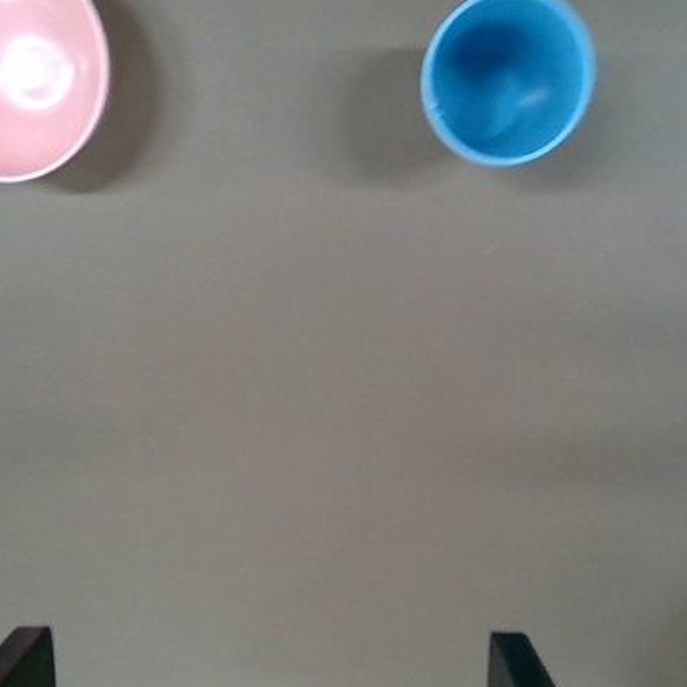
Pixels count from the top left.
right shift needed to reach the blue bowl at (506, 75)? yes
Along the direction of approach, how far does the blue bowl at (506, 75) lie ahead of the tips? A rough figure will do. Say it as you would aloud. three hundred twenty-four millimetres
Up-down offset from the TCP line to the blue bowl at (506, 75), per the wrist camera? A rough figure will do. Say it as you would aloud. up: two hundred fourteen millimetres
